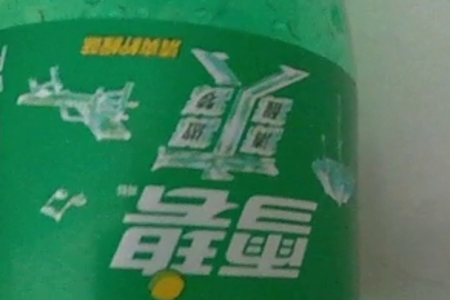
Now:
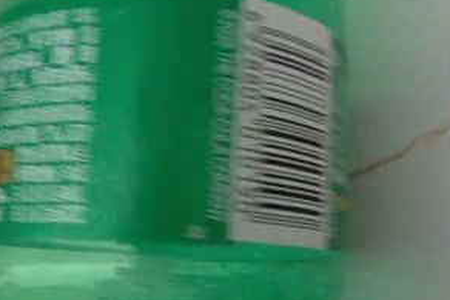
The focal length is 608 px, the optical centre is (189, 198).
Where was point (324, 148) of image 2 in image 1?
moved
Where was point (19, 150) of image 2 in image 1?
moved
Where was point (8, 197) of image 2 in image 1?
moved
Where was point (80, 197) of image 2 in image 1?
moved
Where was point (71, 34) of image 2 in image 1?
moved
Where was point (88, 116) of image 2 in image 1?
moved
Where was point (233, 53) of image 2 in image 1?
moved
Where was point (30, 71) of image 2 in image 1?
moved
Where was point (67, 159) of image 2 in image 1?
moved
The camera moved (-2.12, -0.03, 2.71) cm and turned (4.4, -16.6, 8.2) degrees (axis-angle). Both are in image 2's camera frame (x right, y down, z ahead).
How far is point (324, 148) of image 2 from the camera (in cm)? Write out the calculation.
In image 1: it moved, so can't triangulate
Estimated depth ≈ 8.5 cm
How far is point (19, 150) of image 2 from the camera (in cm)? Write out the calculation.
In image 1: it moved, so can't triangulate
Estimated depth ≈ 7.9 cm
